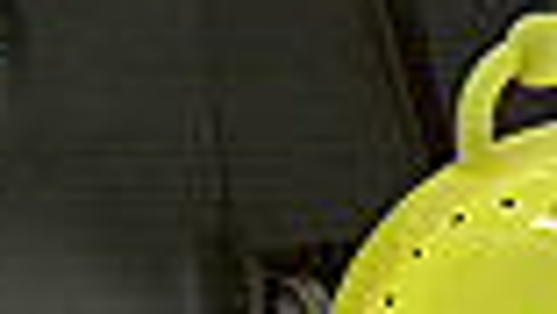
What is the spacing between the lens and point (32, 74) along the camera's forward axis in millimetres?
413

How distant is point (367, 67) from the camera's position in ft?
1.808

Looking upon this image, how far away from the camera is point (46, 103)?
41.4cm

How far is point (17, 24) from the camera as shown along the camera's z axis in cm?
41.4

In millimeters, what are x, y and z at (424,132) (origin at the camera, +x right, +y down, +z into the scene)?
(117, -21, 542)

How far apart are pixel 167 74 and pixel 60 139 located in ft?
0.280

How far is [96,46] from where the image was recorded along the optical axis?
1.413 ft

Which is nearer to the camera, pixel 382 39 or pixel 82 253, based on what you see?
pixel 82 253

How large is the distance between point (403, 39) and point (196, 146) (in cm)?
21.8

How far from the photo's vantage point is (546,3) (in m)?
0.590

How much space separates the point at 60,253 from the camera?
0.401 m

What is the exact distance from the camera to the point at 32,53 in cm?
41.5

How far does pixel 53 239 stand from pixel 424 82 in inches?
12.46

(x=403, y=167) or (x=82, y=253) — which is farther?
(x=403, y=167)

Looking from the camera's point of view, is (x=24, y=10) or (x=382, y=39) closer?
(x=24, y=10)

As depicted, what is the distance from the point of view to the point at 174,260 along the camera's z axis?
41.9 cm

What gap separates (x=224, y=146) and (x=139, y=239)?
4.10 inches

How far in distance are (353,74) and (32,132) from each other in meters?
0.265

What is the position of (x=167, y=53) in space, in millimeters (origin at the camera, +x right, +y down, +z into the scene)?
(-78, -73, 446)

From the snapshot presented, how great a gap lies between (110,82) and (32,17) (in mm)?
68

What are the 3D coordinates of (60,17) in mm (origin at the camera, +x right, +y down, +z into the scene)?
(-148, -95, 425)
